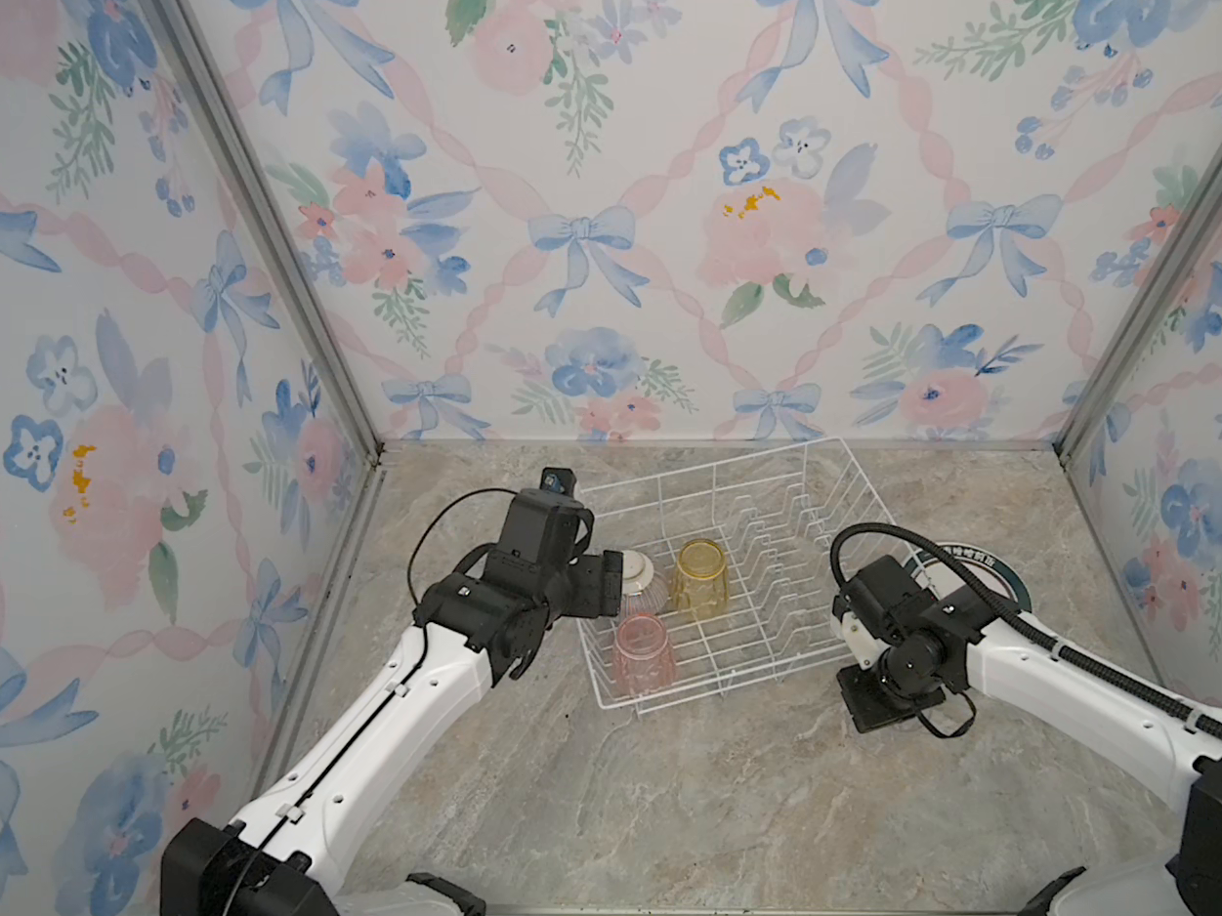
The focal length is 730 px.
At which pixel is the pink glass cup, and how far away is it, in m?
(644, 661), 0.871 m
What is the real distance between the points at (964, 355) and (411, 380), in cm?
87.4
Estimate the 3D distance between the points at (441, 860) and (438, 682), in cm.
43.0
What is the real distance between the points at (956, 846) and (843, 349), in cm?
70.2
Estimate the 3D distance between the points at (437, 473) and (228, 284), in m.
0.404
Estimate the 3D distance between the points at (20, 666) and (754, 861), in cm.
71.2
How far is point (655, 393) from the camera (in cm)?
119.1
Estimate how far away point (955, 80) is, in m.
0.836
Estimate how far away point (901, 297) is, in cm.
105.6
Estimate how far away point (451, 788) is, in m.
0.873
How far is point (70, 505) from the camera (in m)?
0.637
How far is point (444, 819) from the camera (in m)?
0.850
